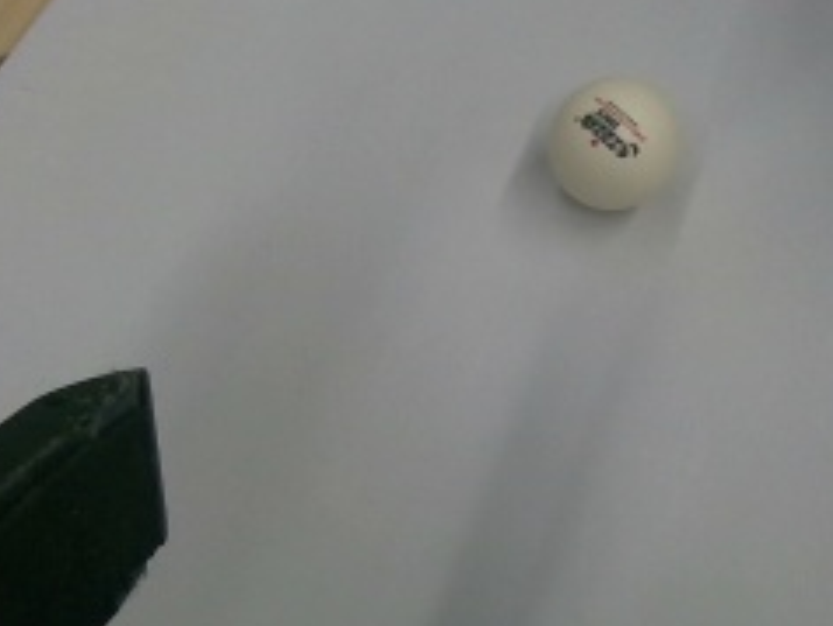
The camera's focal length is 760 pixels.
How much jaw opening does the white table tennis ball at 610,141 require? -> 37 mm
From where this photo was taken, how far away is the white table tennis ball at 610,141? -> 220 mm
